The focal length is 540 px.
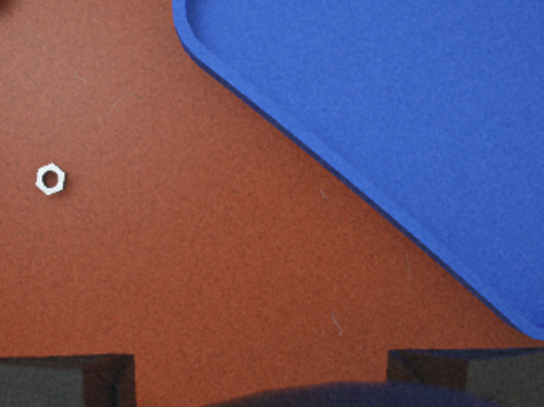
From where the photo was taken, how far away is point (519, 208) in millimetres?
262

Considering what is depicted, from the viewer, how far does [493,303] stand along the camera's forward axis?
0.813 feet

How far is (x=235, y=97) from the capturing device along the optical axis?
9.76 inches

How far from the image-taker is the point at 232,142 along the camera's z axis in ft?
0.81

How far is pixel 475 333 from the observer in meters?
0.27

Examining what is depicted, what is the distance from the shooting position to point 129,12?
0.791ft

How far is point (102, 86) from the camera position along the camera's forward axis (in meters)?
0.24

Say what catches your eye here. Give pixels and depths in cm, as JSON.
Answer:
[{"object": "tray", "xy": [436, 68], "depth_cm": 25.5}, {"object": "nut", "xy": [44, 179], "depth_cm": 23.6}]

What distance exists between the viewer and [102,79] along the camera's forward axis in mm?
241
